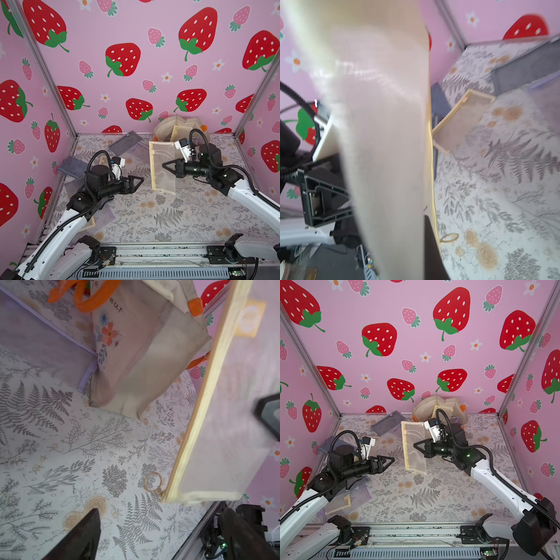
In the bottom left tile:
From where the camera stands, is the pouch located at (236, 389) or the canvas bag located at (151, 352) closer? Use a full sentence. Comparing the pouch located at (236, 389) with the canvas bag located at (151, 352), the nearer to the camera is the pouch.
From where the camera stands, is pixel (43, 470) or pixel (137, 389) closer? Use a full sentence. Comparing pixel (43, 470) with pixel (137, 389), the nearer to the camera is pixel (43, 470).
From where the camera stands, is pixel (179, 330) or pixel (255, 315) closer? Use a full sentence. Comparing pixel (179, 330) with pixel (255, 315), the nearer to the camera is pixel (255, 315).
From where the camera stands, is pixel (240, 298) or pixel (100, 355) closer? Use a full sentence. Comparing pixel (240, 298) with pixel (100, 355), the nearer to the camera is pixel (240, 298).
How far does the camera sit from pixel (94, 408)? Use a full sentence. Relative to the camera, pixel (94, 408) sits at a depth of 38.0 centimetres.
What distance separates pixel (179, 330) from the pouch located at (236, 389)? Use a full sentence. Going straight from pixel (179, 330) to the pouch located at (236, 389) covers 17.6 centimetres.
what's the real distance pixel (94, 408) to the canvas bag located at (151, 352)
Use a full sentence. The distance from pixel (94, 408) to the canvas bag located at (151, 352) is 18.0 centimetres.
How far is it from pixel (137, 389) over to pixel (255, 315)? Use a full sentence. The direct distance between pixel (137, 389) and pixel (255, 315) works out to 26.5 centimetres.
